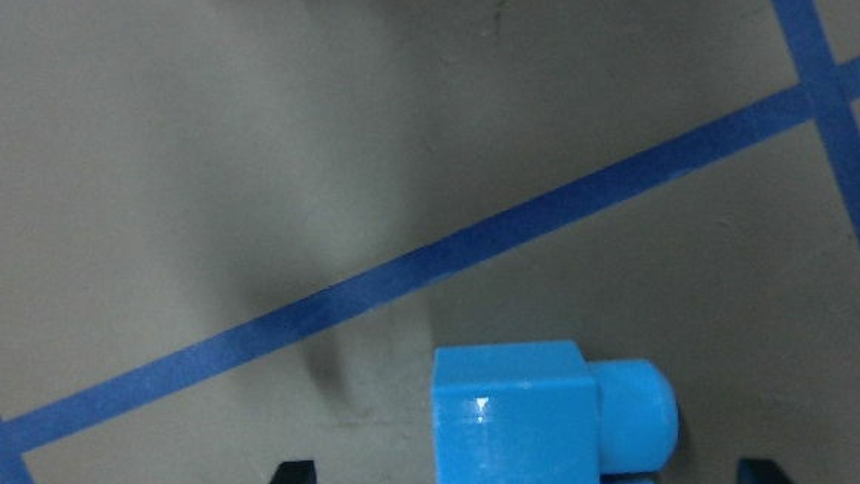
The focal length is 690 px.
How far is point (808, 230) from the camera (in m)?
0.180
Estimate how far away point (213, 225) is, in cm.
17.8
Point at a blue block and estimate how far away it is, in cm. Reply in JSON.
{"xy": [538, 424], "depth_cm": 15.4}
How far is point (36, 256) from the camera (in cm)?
17.8
